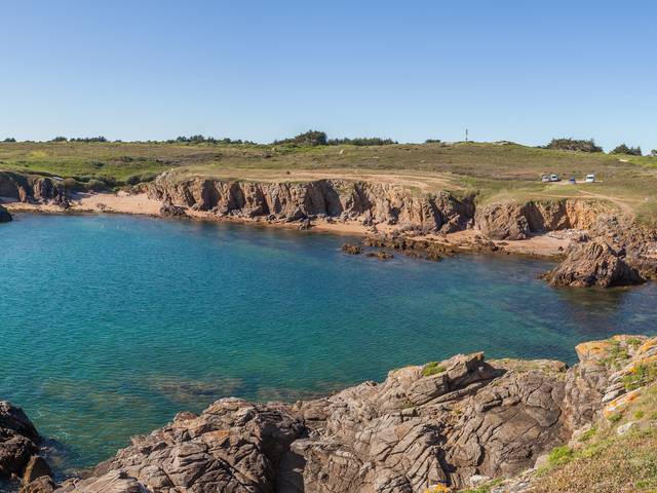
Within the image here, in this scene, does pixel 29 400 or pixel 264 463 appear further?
pixel 29 400

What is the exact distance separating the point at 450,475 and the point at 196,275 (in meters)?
54.0

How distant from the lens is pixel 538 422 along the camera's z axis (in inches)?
1113

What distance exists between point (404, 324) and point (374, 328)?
3.54 m

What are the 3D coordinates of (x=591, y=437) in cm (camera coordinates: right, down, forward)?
(1049, 758, 2288)

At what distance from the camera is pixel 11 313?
56.0 metres

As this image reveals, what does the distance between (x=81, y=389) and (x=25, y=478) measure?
11.2 m

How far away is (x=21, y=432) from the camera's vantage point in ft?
112

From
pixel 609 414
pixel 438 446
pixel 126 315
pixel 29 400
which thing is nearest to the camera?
pixel 609 414

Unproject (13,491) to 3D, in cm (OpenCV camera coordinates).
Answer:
(-1645, 1280, 3003)

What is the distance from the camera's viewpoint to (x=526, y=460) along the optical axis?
26.8 m

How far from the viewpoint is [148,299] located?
2490 inches

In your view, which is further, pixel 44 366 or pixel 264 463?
pixel 44 366

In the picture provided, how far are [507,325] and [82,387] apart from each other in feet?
132

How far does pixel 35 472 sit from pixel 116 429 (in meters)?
6.33

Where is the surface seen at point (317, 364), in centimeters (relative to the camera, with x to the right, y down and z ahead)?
(-89, 967, 4725)

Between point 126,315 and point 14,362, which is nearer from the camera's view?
point 14,362

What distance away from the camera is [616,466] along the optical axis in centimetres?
1738

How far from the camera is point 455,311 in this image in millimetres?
62688

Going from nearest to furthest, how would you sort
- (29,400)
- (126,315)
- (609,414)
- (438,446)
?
(609,414), (438,446), (29,400), (126,315)

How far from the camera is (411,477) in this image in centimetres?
2730

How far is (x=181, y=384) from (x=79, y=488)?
1692 centimetres

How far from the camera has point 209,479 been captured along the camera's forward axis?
27109 mm
